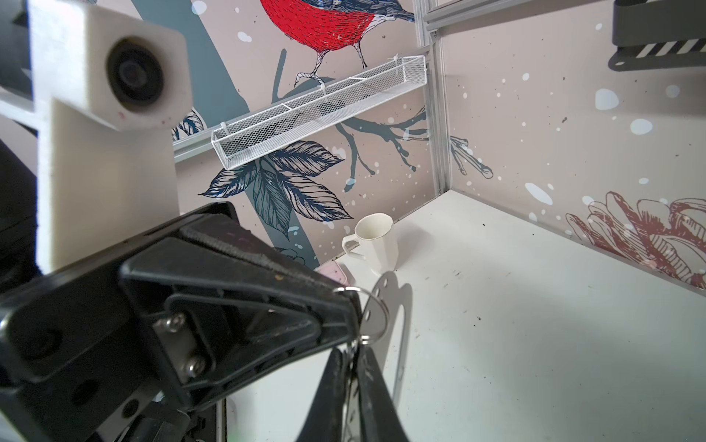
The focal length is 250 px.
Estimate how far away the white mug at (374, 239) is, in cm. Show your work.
Physical size ≈ 10.8 cm
Edges: (355, 227), (398, 254)
Size in pixels = √((398 − 355)² + (254 − 227)²) = 51 px
Distance = focal length × physical size ÷ size in pixels = 250 × 10.8 ÷ 51 = 52.9 cm
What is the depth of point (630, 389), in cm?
30.7
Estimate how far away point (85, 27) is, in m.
0.07
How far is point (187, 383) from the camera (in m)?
0.10
